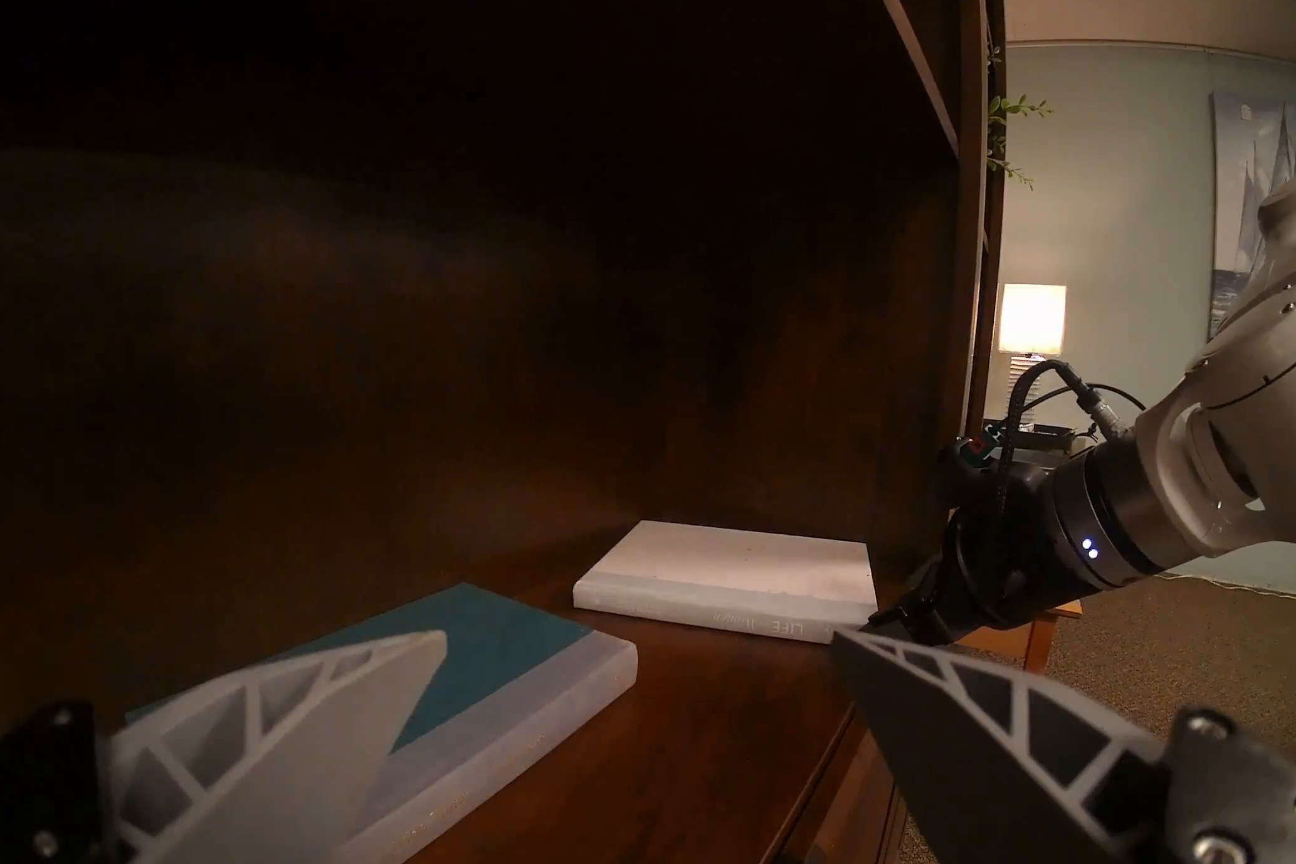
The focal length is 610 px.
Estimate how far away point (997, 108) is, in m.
0.824
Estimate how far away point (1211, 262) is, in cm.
233.3
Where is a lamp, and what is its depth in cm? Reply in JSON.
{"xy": [1029, 306], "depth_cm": 240.8}
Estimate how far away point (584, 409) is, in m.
0.572
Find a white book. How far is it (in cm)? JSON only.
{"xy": [689, 574], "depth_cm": 52.0}
